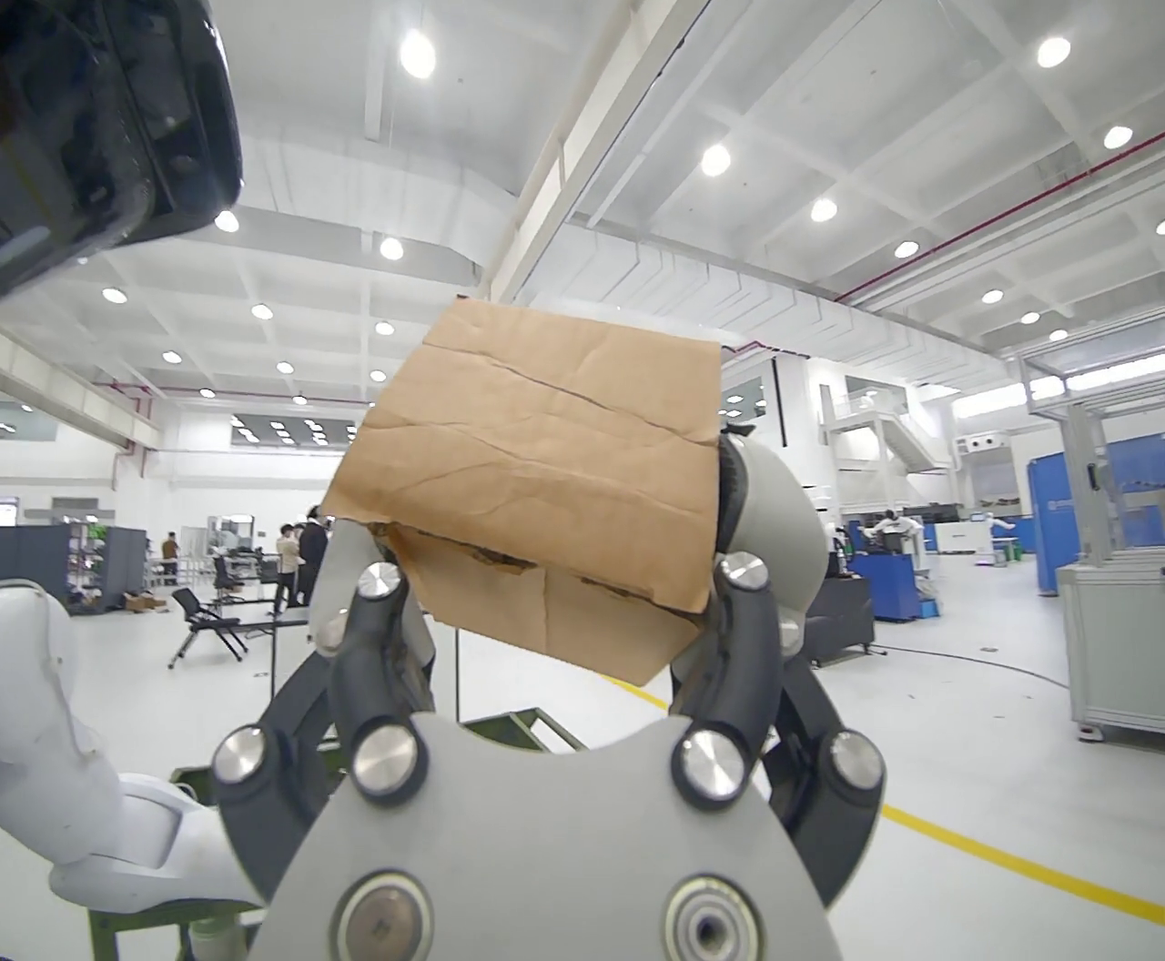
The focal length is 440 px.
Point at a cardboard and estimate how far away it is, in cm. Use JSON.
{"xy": [535, 465], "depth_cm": 9.1}
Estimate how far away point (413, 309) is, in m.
5.863
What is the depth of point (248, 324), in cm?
587.0
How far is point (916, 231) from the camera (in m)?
4.511
